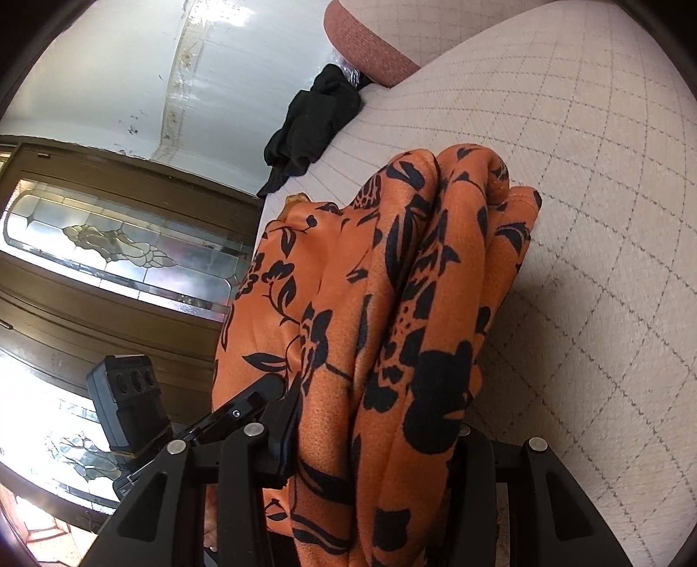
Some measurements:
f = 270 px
Please report the distance between the lens and the point at [387, 416].
(A) 2.5 inches
(B) 4.5 inches

A

Which is the more faraway one, the point at [569, 345] or the point at [320, 437]?
(A) the point at [320, 437]
(B) the point at [569, 345]

B

So how far away from us is the point at [187, 195] in this picture?
(A) 35.8 inches
(B) 82.3 inches
(C) 54.2 inches

A

How far is the point at [320, 437] from the point at [211, 328]?
(A) 39.4 inches
(B) 22.7 inches
(C) 7.5 inches
(D) 13.0 inches

A

